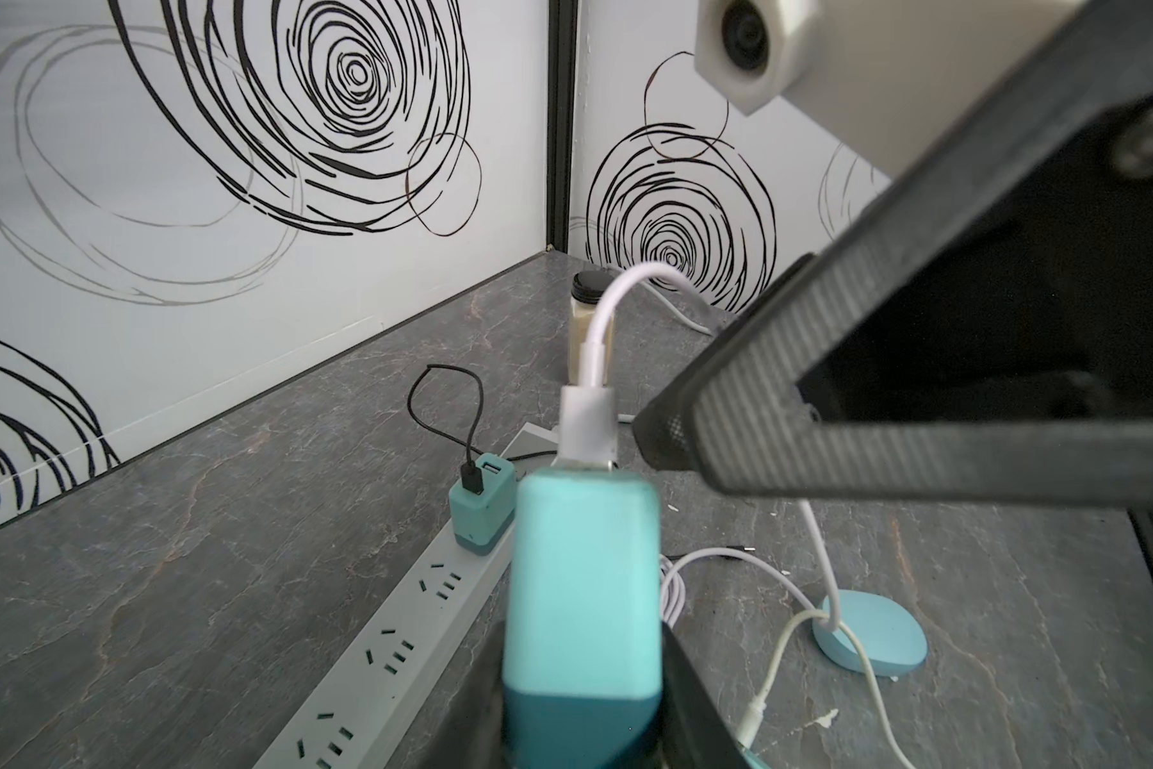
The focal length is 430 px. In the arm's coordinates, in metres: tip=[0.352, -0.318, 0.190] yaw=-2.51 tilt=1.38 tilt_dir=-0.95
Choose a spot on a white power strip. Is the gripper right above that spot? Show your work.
White power strip: at (345, 730)
Spot straight below the gripper: (579, 632)
Gap right in the picture ≈ -0.103 m
Gap up in the picture ≈ 0.025 m, after correcting for the viewing angle (in raw pixels, the point is below the landing spot)
Picture right, in the arm's axes = (cos(yaw), sin(yaw)) = (cos(-2.51), sin(-2.51)) = (-0.807, -0.590)
Picture up, in the arm's axes = (-sin(yaw), cos(yaw)) = (0.590, -0.807)
Move = gap right * picture right + gap up * picture up = -0.103 * (-0.807, -0.590) + 0.025 * (0.590, -0.807) = (0.098, 0.041) m
Target = tip + move = (0.352, -0.318) + (0.098, 0.041) = (0.450, -0.277) m
Length of the move = sqrt(0.098^2 + 0.041^2) = 0.106 m
Lined up (within 0.02 m)? 0.106 >= 0.02, so no
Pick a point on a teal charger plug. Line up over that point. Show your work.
Teal charger plug: at (482, 514)
Spot straight below the gripper: (579, 632)
Gap right in the picture ≈ -0.049 m
Gap up in the picture ≈ 0.110 m
Picture right, in the arm's axes = (cos(yaw), sin(yaw)) = (cos(-2.51), sin(-2.51)) = (-0.807, -0.590)
Picture up, in the arm's axes = (-sin(yaw), cos(yaw)) = (0.590, -0.807)
Move = gap right * picture right + gap up * picture up = -0.049 * (-0.807, -0.590) + 0.110 * (0.590, -0.807) = (0.104, -0.060) m
Target = tip + move = (0.352, -0.318) + (0.104, -0.060) = (0.456, -0.378) m
Length of the move = sqrt(0.104^2 + (-0.060)^2) = 0.120 m
Lined up already (within 0.02 m)? 0.120 >= 0.02, so no
